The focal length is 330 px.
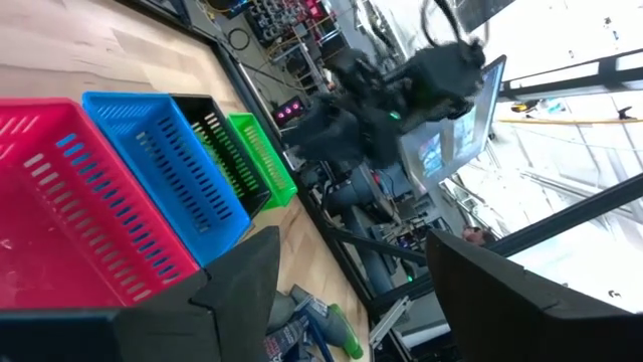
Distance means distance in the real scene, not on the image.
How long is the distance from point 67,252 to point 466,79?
1.224 ft

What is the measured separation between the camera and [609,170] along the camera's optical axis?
265.2 cm

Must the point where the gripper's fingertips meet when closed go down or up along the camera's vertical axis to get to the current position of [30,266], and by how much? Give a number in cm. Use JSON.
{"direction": "down", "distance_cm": 2.7}

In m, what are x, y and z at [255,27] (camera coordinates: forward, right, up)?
(3.491, -0.738, 1.678)

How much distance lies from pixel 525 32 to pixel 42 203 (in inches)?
127.37

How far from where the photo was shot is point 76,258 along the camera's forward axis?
0.661 ft

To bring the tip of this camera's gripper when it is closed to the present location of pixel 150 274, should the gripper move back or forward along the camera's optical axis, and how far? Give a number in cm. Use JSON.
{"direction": "forward", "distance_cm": 10.0}

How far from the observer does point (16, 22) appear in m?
0.254

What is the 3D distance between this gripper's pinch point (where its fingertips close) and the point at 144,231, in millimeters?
157

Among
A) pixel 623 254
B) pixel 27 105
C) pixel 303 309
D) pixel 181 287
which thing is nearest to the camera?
pixel 181 287

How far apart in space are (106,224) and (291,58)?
3710 millimetres

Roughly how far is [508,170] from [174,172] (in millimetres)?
3790

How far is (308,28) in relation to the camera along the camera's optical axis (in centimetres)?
349.9

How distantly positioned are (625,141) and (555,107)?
0.645 metres

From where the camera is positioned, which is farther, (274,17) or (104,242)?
(274,17)

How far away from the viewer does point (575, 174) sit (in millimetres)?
3012

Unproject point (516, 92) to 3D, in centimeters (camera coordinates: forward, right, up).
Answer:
(241.6, 144.3, 68.4)

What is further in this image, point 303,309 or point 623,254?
point 623,254

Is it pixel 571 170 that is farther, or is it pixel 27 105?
pixel 571 170

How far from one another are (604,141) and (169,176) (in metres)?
3.343

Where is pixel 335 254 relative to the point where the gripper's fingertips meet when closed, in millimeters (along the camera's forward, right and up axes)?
(630, 15, -143)

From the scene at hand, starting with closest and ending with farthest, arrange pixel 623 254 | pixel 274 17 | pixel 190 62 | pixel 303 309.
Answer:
1. pixel 303 309
2. pixel 190 62
3. pixel 623 254
4. pixel 274 17

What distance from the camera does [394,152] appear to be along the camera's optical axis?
37.4 centimetres

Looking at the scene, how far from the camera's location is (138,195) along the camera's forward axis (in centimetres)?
20.0

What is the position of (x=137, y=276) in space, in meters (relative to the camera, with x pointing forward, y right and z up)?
(0.210, -0.121, -0.060)

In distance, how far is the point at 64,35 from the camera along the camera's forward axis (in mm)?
291

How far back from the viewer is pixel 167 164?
324mm
